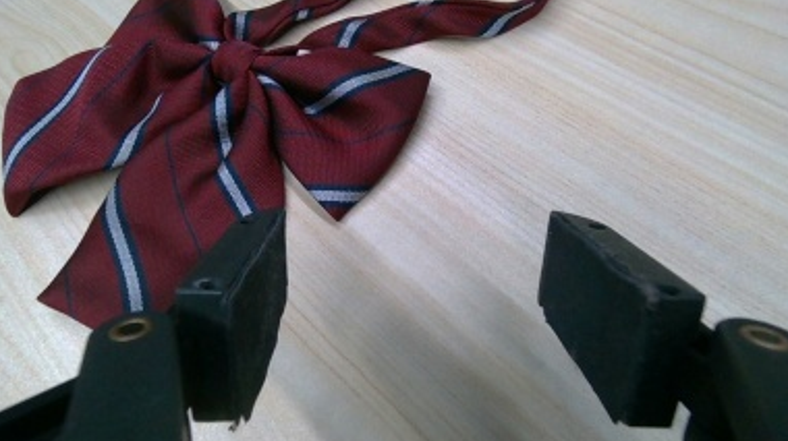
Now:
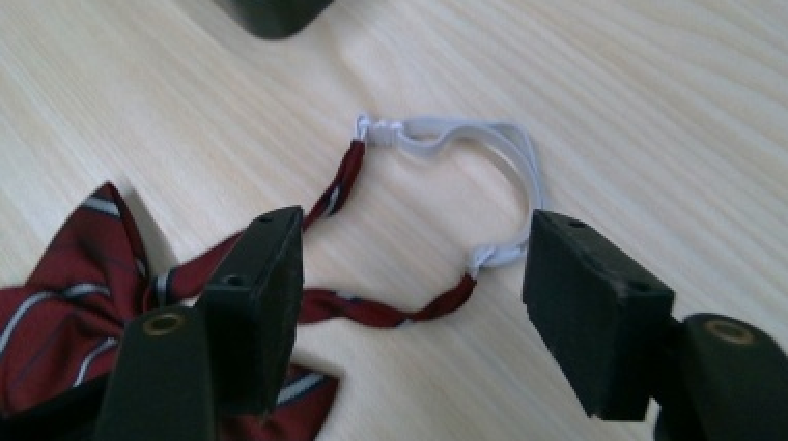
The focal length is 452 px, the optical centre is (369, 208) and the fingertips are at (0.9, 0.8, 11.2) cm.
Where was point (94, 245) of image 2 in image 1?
[173, 6]
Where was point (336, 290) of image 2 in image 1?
[418, 1]
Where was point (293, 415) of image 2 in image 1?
[383, 93]
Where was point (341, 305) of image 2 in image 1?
[423, 14]
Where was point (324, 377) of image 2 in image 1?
[415, 70]
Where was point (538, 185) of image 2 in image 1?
out of view
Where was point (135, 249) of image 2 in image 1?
[216, 2]
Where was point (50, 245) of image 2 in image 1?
[125, 19]
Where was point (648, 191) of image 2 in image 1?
out of view
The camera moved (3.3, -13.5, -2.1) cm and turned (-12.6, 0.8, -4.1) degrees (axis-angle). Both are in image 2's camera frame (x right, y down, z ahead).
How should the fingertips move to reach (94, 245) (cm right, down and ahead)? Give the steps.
Match in image 1: (173, 6)
Lens distortion: small
Corrected for the turn = (173, 6) rotated by (12.6, -0.8, 4.1) degrees = (158, -147)
Disparity in y = -147 - 245 = -392 px
Pixels from centre = -147 - 208 = -355 px
Depth = (focal length * move down - pixels from centre * move ahead) / disparity = (452 * (-13.5) - (-355) * (-2.1)) / (-392) = (-6102 - 745.5) / (-392) = -6847.5 / (-392) = 17.5 cm
Right of the camera: about -10.8 cm
Down from the camera: about 1.4 cm
From the fingertips = (right, down, depth) - fingertips = (-10.8, 1.4, 17.5) - (0.9, 0.8, 11.2) = (-11.7, 0.6, 6.3) cm
Between the fingers? no
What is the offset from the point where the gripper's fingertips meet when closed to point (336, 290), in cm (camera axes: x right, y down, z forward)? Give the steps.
Match in image 1: (418, 1)
Lens distortion: small
Corrected for the turn = (418, 1) rotated by (12.6, -0.8, 4.1) degrees = (439, -130)
Disparity in y = -130 - 290 = -420 px
Pixels from centre = -130 - 208 = -338 px
Depth = (focal length * move down - pixels from centre * move ahead) / disparity = (452 * (-13.5) - (-338) * (-2.1)) / (-420) = (-6102 - 709.8) / (-420) = -6811.8 / (-420) = 16.2 cm
Right of the camera = (x - centre x) * depth / focal length = (336 - 369) * 16.2 / 452 = -1.2 cm
Down from the camera = (y - centre y) * depth / focal length = (290 - 208) * 16.2 / 452 = 2.9 cm
From the fingertips = (right, down, depth) - fingertips = (-1.2, 2.9, 16.2) - (0.9, 0.8, 11.2) = (-2.1, 2.1, 5.0) cm
Between the fingers? no
